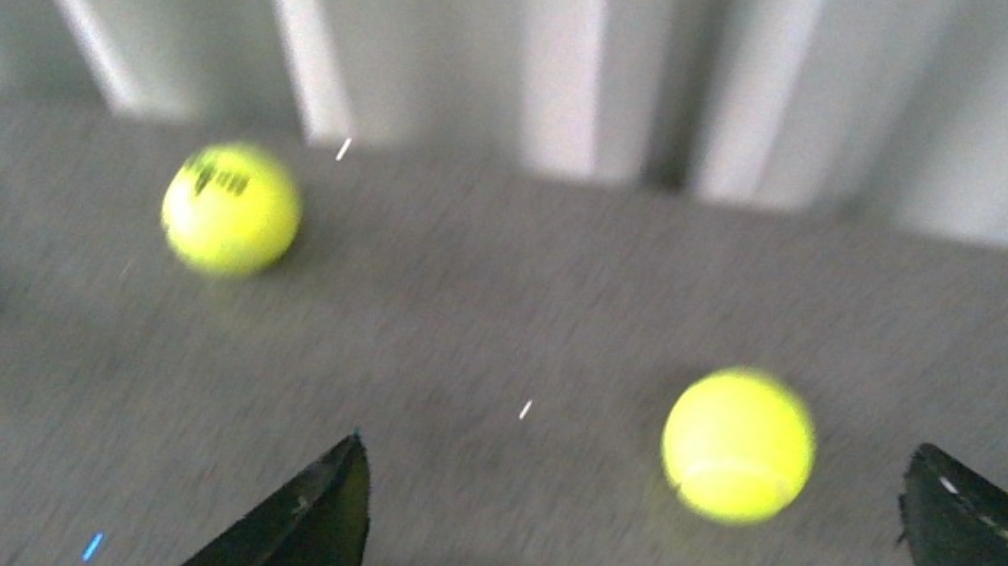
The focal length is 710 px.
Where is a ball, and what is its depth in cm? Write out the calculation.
Pixel: (740, 444)
Opposite edges: (704, 516), (772, 380)
Size in the image = √((772 - 704)² + (516 - 380)²) = 152 px
Physical size ≈ 6.8 cm
Depth = focal length × physical size / size in the image = 710 × 6.8 / 152 = 31.8 cm
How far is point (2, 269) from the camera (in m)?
0.41
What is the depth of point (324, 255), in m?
0.43
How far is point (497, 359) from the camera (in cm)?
38.8
